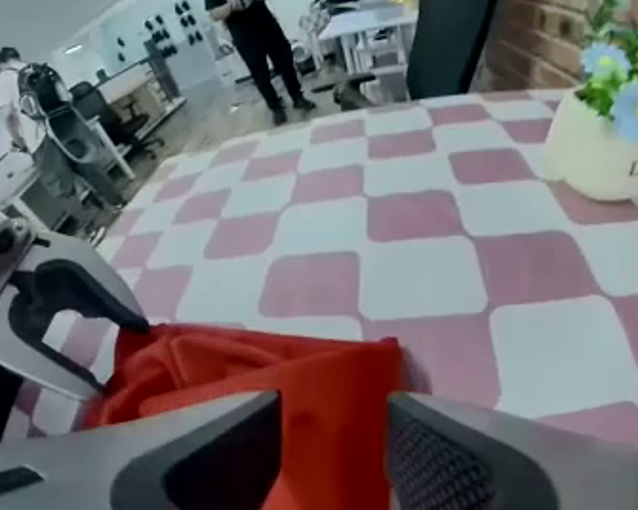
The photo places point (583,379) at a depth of 12 cm.
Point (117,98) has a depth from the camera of 315 cm.
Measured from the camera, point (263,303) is 23 cm away.
